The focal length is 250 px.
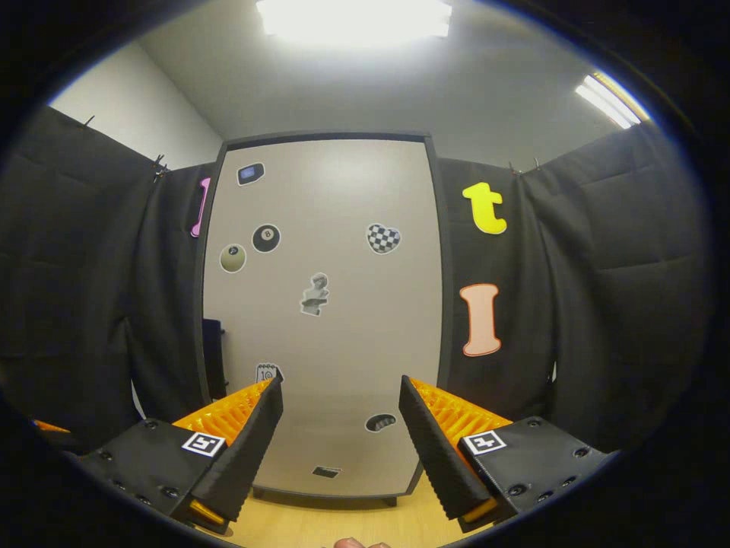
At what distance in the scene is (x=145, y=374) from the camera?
760 mm

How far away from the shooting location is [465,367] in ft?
3.214

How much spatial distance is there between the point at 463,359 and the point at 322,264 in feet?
3.151

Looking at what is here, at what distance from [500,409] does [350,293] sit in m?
0.971

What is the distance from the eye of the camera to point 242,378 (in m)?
0.301

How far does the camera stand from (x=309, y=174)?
1.128 feet

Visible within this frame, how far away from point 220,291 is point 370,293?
0.222 metres

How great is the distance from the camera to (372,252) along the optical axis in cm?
32.9

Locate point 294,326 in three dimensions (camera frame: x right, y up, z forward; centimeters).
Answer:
(-9.6, -8.1, 31.7)

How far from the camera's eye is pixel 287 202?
0.337 meters

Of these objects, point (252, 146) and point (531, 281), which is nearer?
point (252, 146)

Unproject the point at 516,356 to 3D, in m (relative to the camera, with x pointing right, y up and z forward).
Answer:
(0.650, -0.381, 0.824)

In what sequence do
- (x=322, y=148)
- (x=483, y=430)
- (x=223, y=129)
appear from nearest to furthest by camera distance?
(x=483, y=430), (x=322, y=148), (x=223, y=129)

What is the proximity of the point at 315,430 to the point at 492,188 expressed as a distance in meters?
1.399

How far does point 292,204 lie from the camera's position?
1.106 feet

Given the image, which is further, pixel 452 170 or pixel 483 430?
pixel 452 170

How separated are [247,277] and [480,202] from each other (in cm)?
122.4

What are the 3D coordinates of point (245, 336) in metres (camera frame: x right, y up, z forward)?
(-0.170, -0.103, 0.310)

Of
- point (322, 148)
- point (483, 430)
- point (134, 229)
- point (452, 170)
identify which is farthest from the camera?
point (452, 170)

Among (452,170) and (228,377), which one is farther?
(452,170)

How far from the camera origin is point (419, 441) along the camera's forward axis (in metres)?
0.096

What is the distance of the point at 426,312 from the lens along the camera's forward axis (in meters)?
0.316

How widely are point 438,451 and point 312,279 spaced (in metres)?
0.283
